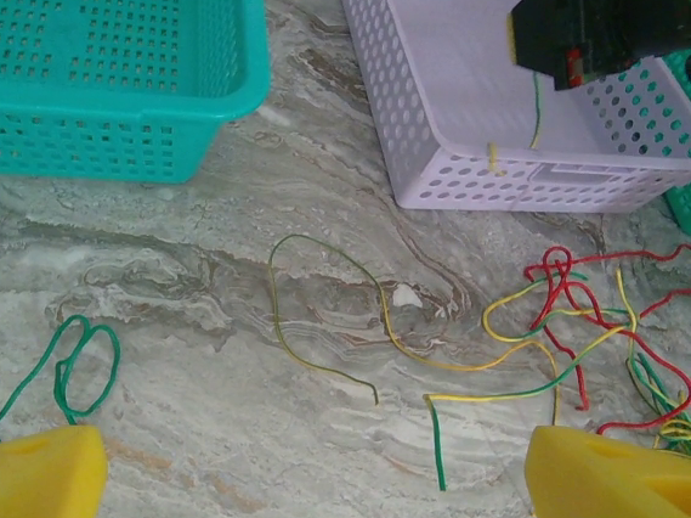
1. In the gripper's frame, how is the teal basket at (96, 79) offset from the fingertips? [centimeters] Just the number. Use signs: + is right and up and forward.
(-16.3, 5.1, 31.1)
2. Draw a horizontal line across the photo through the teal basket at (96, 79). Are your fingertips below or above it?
Below.
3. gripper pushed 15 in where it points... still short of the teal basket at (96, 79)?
Nope.
